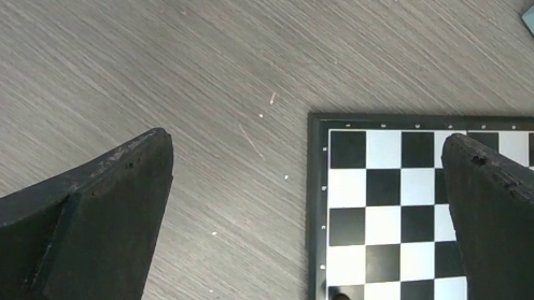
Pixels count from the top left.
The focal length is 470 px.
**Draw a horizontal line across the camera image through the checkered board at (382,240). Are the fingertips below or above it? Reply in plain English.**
In the camera image, the fingertips are above the checkered board at (382,240).

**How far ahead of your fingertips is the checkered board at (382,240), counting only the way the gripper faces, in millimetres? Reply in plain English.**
For the fingertips to be even with the checkered board at (382,240), the arm must advance 69 millimetres.

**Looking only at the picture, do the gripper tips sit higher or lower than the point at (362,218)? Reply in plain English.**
In the picture, the gripper tips appear higher than the point at (362,218).

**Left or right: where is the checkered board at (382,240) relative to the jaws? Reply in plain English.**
The lateral correction needed for the checkered board at (382,240) is to the right.

